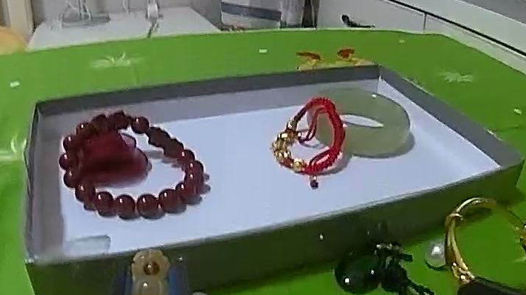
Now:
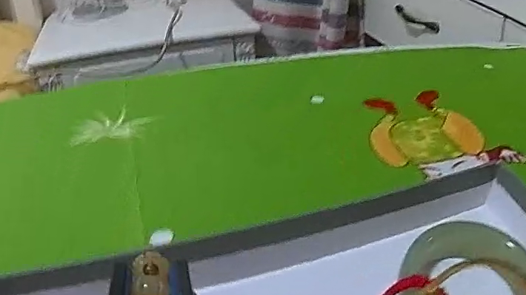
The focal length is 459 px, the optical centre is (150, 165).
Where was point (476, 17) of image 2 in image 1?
[404, 16]
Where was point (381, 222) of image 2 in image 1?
[297, 91]
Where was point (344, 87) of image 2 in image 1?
[284, 46]
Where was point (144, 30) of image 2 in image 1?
[127, 34]
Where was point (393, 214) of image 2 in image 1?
[305, 87]
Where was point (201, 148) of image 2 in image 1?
[181, 71]
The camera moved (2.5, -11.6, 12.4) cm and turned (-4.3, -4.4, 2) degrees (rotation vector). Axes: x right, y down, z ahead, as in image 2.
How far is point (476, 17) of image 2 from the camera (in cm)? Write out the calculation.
Match in image 1: (404, 16)
Lens distortion: too large to triangulate
Estimated depth ≈ 49.8 cm
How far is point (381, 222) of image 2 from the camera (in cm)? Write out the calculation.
Match in image 1: (297, 91)
Lens distortion: too large to triangulate
Estimated depth ≈ 20.3 cm
